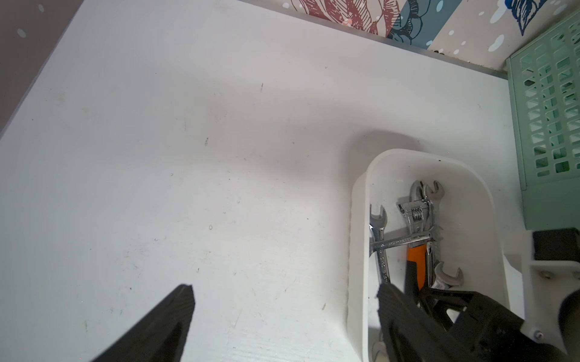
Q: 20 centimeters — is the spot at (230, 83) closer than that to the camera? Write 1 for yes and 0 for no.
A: 0
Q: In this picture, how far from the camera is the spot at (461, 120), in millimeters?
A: 360 millimeters
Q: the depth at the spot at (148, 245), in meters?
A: 0.248 meters
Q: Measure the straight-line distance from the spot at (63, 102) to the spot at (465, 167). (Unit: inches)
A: 21.2 inches
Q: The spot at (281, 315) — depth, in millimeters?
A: 248 millimeters
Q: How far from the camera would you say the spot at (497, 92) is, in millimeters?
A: 387 millimeters
